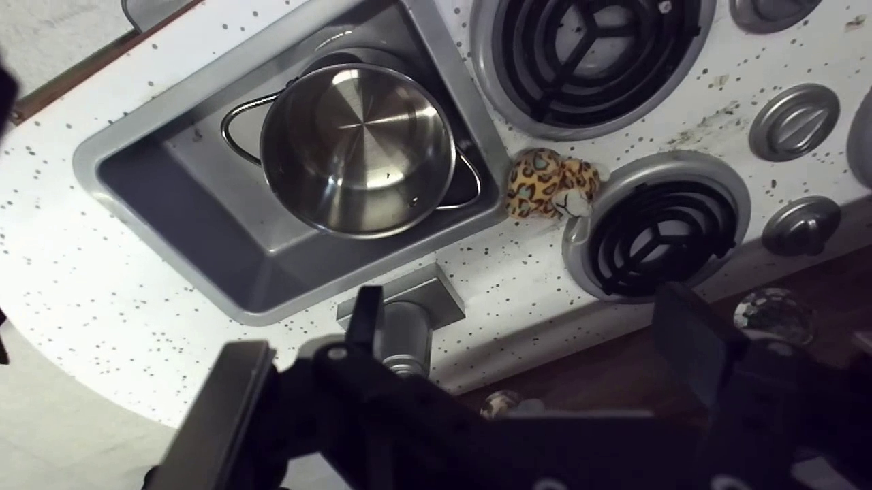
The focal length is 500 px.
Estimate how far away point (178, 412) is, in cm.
48.5
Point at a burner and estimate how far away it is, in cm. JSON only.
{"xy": [658, 234], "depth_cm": 36.6}
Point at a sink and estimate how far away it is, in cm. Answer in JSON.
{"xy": [198, 211], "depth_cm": 40.0}
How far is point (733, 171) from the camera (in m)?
0.348
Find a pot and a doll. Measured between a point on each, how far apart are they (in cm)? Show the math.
Pot: pixel (357, 150), depth ≈ 35.1 cm
Doll: pixel (542, 183), depth ≈ 32.5 cm
Difference across the image ≈ 12.7 cm
Depth difference = 35.1 - 32.5 = 2.6 cm
Straight-line distance = √(difference across the image² + depth difference²) = √(12.7² + 2.6²) = 13.0 cm
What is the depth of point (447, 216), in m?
0.364
